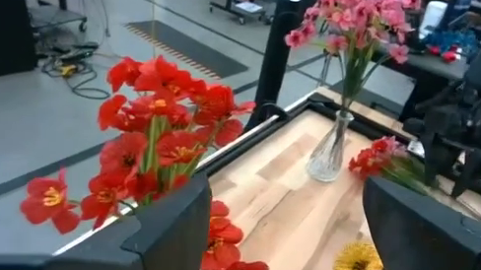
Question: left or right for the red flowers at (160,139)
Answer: The red flowers at (160,139)? left.

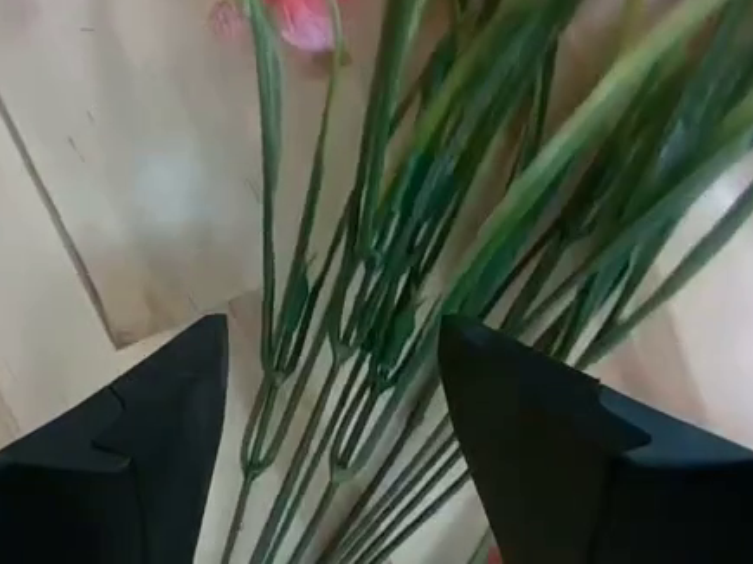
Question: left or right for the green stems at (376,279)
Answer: The green stems at (376,279)? right.

